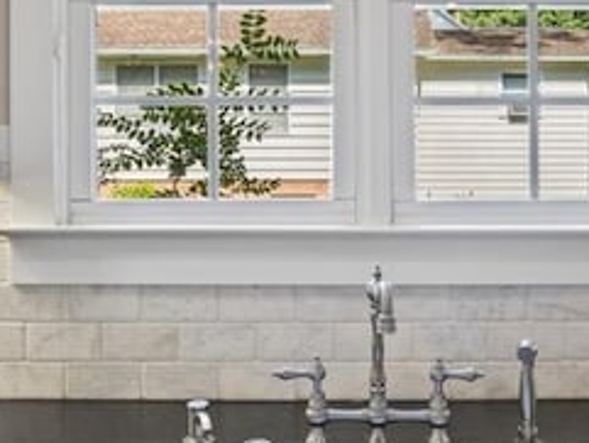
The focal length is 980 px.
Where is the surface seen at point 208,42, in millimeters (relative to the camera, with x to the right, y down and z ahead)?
(-179, -377, 2061)

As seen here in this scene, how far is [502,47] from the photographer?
203 cm

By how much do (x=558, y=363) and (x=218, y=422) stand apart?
2.27 feet

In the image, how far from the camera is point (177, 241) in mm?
2016

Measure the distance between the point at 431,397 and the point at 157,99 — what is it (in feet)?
2.71

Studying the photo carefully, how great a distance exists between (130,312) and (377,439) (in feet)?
1.96

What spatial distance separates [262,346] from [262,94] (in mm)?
518

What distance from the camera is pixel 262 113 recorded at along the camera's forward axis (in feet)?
6.80

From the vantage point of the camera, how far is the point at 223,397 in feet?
6.72

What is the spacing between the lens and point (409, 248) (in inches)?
78.3

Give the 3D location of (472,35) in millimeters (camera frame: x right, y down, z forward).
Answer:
(377, -392, 2029)

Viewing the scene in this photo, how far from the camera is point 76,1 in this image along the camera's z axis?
80.8 inches

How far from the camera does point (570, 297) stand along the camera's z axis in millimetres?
2003

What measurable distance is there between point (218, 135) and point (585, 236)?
0.78 m

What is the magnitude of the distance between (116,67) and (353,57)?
0.50 metres

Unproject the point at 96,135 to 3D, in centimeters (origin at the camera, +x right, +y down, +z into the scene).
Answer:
(-42, -18, 210)

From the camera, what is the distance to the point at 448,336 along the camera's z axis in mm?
2021

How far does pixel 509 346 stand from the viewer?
201cm
